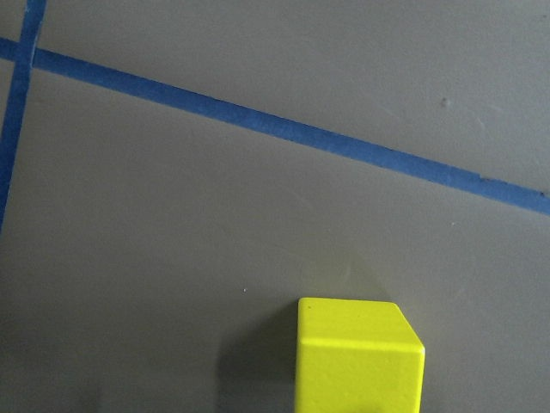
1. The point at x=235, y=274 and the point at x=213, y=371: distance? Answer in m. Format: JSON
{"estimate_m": 0.055}
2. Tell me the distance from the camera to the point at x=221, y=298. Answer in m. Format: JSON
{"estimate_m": 0.209}
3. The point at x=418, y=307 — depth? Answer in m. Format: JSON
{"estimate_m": 0.204}
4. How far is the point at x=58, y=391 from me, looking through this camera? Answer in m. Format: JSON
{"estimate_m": 0.219}
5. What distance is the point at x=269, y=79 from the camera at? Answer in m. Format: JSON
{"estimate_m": 0.195}
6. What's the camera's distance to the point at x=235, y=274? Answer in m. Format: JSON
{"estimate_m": 0.207}
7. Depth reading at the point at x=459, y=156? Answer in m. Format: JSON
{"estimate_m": 0.195}
